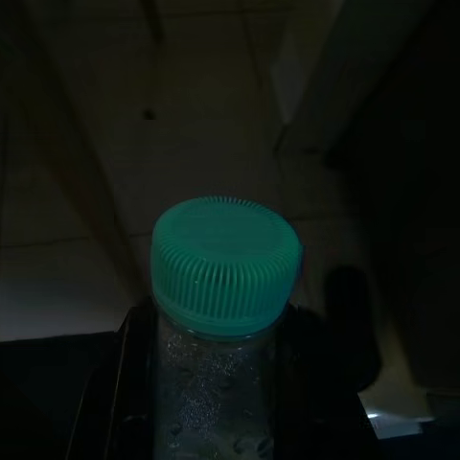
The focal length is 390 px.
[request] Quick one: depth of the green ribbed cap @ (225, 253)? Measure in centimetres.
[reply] 6.8 centimetres
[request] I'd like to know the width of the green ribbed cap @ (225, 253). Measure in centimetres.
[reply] 2.7 centimetres
